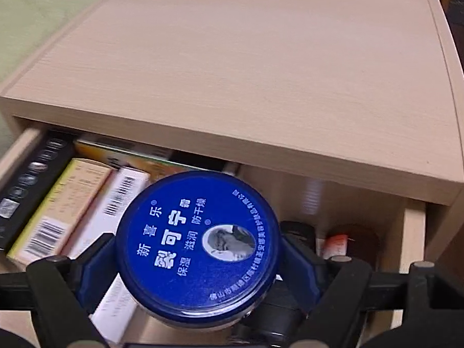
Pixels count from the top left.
Operator: Grasp planning: width of the blue tin? Tell me briefly.
Robot: Just about 5.5 centimetres.
Operator: I want the one farther from the camera, the drawer or the blue tin. Answer in a sentence.
Robot: I think the drawer.
